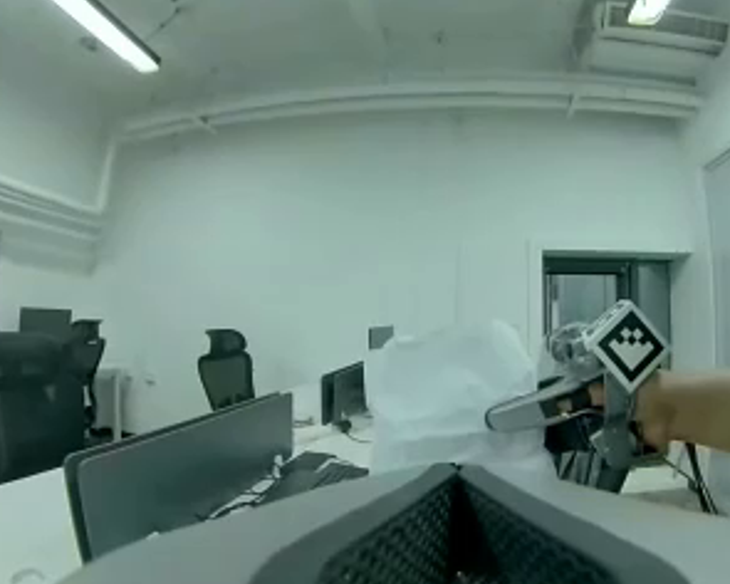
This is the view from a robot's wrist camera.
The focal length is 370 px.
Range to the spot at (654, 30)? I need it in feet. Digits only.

5

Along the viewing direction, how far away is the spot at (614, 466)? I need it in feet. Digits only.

1

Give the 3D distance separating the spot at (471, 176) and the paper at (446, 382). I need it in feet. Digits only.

8

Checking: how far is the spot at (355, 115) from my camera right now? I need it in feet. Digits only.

10

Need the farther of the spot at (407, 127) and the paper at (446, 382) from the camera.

spot at (407, 127)

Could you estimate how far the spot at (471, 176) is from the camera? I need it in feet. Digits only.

9

